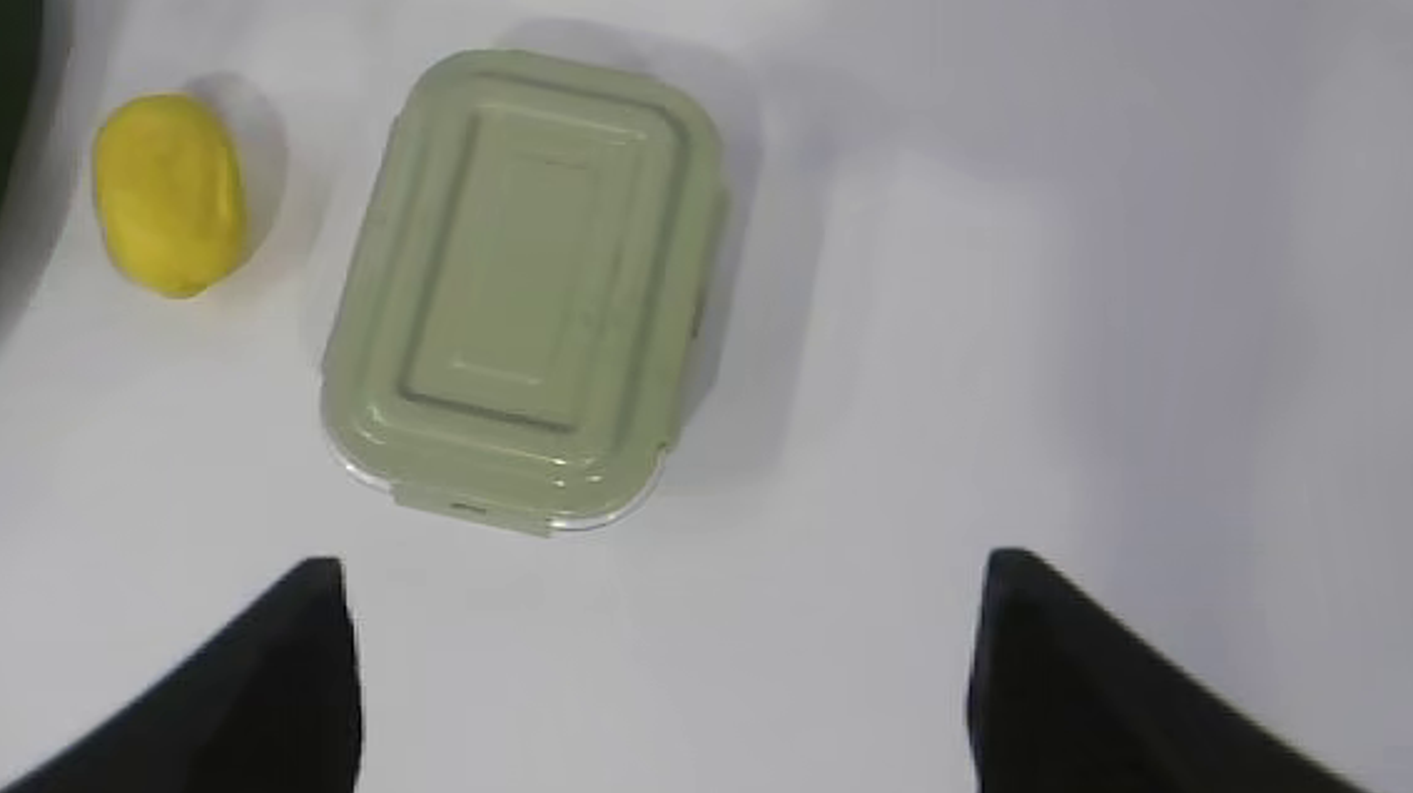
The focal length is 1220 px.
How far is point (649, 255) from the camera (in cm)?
36.5
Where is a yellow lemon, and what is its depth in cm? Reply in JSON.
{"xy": [170, 188], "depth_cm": 39.2}
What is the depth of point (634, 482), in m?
0.350
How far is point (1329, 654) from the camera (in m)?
0.384
